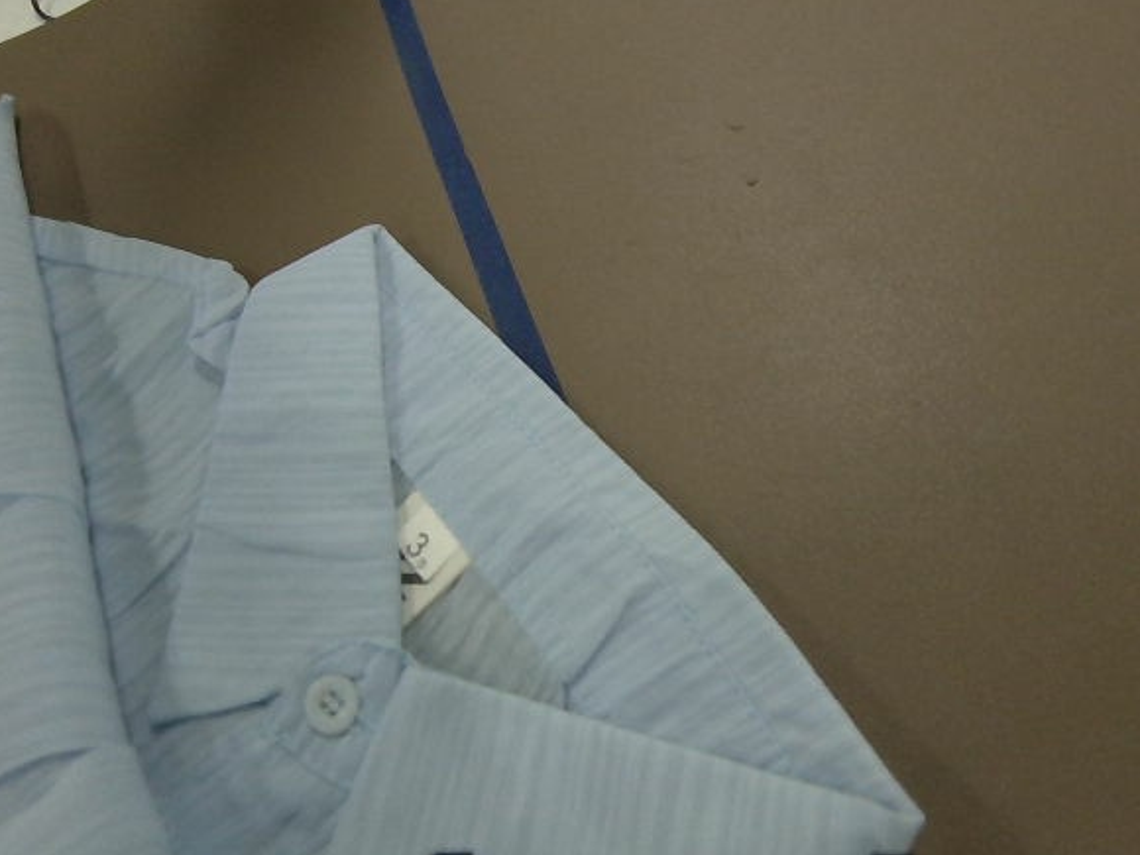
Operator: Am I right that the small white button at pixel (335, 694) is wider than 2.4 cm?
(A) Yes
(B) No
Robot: (B) No
